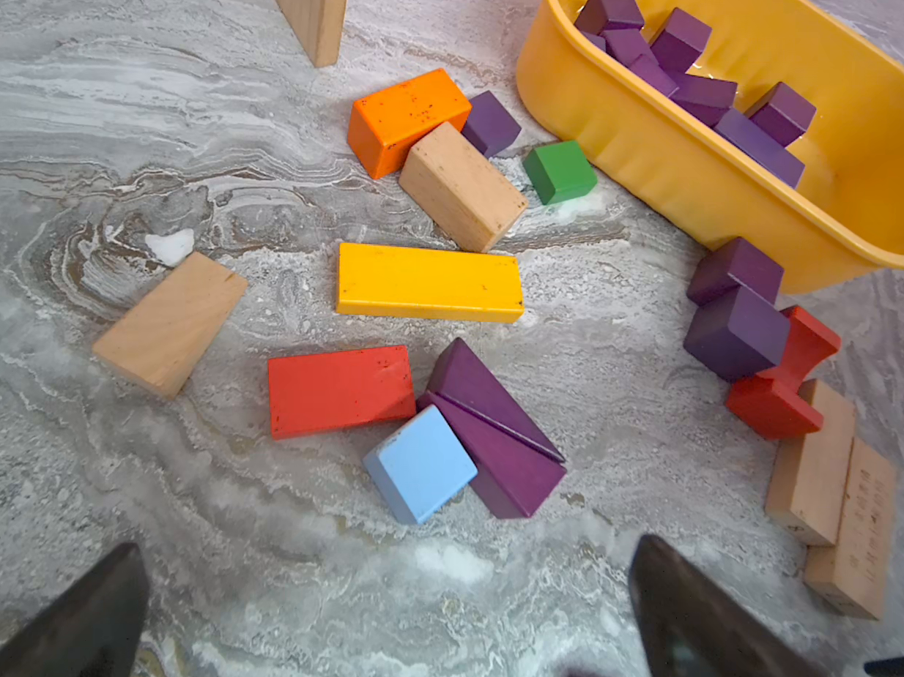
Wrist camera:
Q1. Between the small cube located at (560, 169) and the light blue block located at (418, 465), which would min() with key set to pixel x return, the light blue block located at (418, 465) or the small cube located at (560, 169)?
A1. the light blue block

Q2. Numbering the items starting from the image's left edge, which gets number 1, the small cube located at (560, 169) or the orange block located at (398, 114)?
A2. the orange block

Q3. Which side of the image centre has room free of the yellow storage bin located at (867, 214), right or left?
A3. left

Q4. If the image were rotated by two quarter turns, would the yellow storage bin located at (867, 214) sit on the right or left?
A4. left

